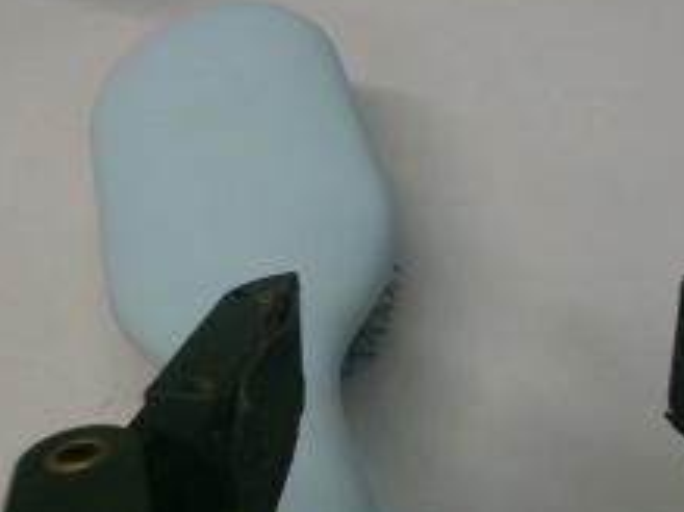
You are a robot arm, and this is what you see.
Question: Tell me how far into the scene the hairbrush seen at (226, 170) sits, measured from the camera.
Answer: Approximately 171 millimeters.

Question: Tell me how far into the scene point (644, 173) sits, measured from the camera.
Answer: Approximately 181 millimeters.

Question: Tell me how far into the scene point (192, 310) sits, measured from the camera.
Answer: Approximately 144 millimeters.

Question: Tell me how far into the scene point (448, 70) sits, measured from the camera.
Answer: Approximately 229 millimeters.

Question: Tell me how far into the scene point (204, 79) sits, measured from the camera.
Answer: Approximately 187 millimeters.

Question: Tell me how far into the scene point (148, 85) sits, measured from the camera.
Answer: Approximately 192 millimeters.

